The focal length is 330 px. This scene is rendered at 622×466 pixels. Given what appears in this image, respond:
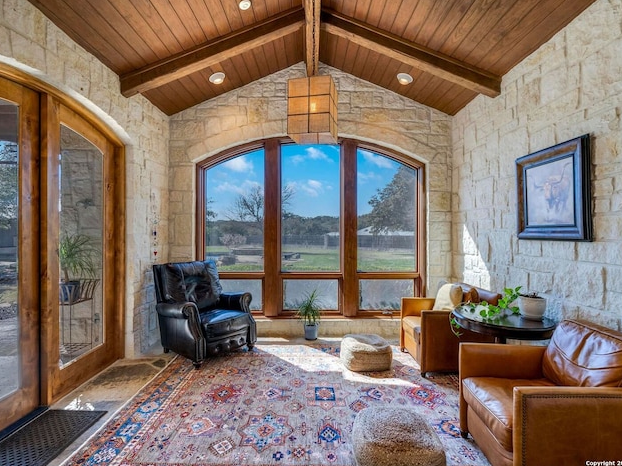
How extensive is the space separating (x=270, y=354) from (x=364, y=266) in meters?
1.75

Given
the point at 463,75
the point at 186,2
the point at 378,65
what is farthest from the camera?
the point at 378,65

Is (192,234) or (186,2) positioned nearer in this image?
(186,2)

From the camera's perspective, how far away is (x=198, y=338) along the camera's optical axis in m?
3.37

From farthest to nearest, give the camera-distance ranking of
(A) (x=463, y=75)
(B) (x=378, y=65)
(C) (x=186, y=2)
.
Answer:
(B) (x=378, y=65)
(A) (x=463, y=75)
(C) (x=186, y=2)

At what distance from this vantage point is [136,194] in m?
3.73

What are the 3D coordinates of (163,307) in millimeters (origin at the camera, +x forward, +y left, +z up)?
(3587, 1596, -805)

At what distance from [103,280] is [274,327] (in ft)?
6.94

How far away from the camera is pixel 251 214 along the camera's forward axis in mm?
4674

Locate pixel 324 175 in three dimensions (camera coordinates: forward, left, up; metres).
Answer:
(4.70, -0.19, 0.82)

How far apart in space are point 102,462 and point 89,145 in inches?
107

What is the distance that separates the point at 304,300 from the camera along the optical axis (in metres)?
4.63

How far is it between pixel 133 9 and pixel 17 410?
3.21 m

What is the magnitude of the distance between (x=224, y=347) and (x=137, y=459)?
59.7 inches

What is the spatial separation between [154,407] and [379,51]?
3997 mm

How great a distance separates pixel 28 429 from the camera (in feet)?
7.70

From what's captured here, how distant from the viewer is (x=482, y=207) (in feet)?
12.6

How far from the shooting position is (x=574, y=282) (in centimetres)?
255

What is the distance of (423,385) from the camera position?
305 centimetres

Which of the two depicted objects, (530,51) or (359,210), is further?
(359,210)

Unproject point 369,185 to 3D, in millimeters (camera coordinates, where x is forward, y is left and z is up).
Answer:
(4689, -828, 674)

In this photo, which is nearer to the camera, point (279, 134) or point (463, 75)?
point (463, 75)

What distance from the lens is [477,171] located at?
397cm
